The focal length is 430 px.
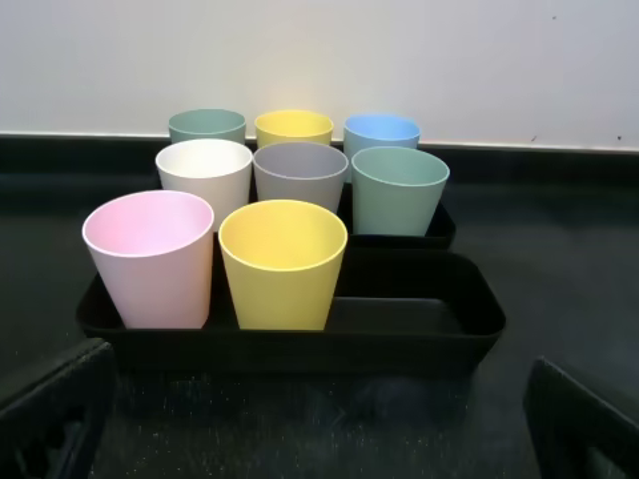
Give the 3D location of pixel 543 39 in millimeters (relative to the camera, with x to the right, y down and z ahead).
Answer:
(232, -208, 458)

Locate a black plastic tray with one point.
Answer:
(416, 326)

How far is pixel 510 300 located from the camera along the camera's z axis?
13.99 inches

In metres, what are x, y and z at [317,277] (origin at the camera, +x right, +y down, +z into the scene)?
(-0.001, 0.021, 0.239)

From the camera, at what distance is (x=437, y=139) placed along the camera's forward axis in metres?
0.51

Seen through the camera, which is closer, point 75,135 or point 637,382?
point 637,382

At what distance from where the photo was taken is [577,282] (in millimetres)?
382

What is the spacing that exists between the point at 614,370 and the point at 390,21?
1.187ft

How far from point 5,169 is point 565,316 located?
60.9cm

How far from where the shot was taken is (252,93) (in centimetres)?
47.6

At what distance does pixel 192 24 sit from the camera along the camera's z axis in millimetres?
438

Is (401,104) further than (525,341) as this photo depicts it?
Yes

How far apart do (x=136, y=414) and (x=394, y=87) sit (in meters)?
0.40

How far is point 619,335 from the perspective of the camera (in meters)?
0.33

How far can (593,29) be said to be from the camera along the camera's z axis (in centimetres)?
45.8

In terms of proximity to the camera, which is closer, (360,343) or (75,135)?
(360,343)

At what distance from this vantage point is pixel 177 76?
0.46m

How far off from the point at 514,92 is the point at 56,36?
0.50 m
